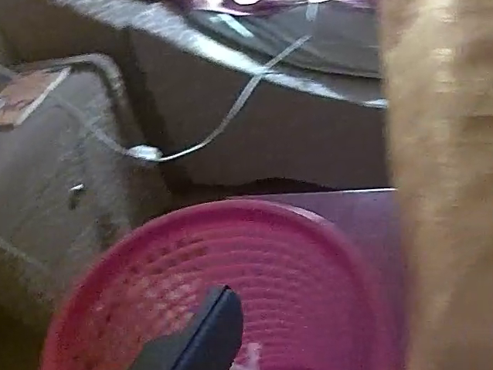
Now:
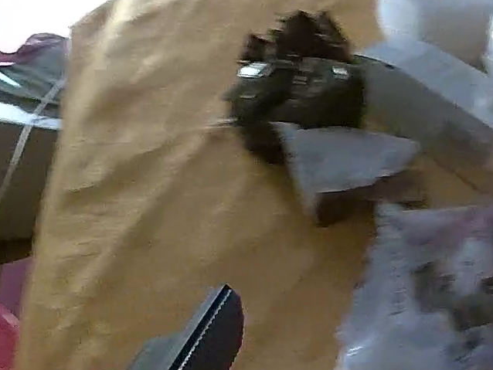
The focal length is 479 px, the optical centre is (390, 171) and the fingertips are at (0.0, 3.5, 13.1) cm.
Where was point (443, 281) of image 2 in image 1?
out of view
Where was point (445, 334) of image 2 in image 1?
out of view
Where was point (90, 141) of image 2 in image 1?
[478, 80]
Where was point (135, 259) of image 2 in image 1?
out of view
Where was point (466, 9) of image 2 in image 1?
out of view
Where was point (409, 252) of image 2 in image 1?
out of view
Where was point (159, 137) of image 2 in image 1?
out of view
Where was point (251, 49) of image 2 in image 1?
out of view
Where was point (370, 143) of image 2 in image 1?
out of view
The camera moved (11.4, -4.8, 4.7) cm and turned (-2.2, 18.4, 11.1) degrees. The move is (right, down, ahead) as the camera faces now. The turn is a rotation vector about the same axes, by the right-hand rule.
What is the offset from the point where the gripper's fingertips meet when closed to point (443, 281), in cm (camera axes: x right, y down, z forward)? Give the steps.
Match in image 1: out of view, so can't triangulate
Estimated depth ≈ 14.8 cm
Right of the camera = (x − centre x) × depth / focal length = (443 − 390) × 14.8 / 479 = 1.6 cm
Down from the camera = (y − centre y) × depth / focal length = (281 − 171) × 14.8 / 479 = 3.4 cm
Offset = (right, down, depth) − fingertips = (1.6, 3.4, 14.8) − (0.0, 3.5, 13.1) = (1.6, -0.1, 1.7) cm
Would the fingertips close on that exact spot? no
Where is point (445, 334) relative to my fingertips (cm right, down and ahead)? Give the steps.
Match in image 1: out of view, so can't triangulate
Estimated depth ≈ 13.2 cm
Right of the camera ≈ 1.6 cm
Down from the camera ≈ 4.7 cm
Offset = (right, down, depth) − fingertips = (1.6, 4.7, 13.2) − (0.0, 3.5, 13.1) = (1.6, 1.2, 0.1) cm
Would the fingertips close on that exact spot? maybe
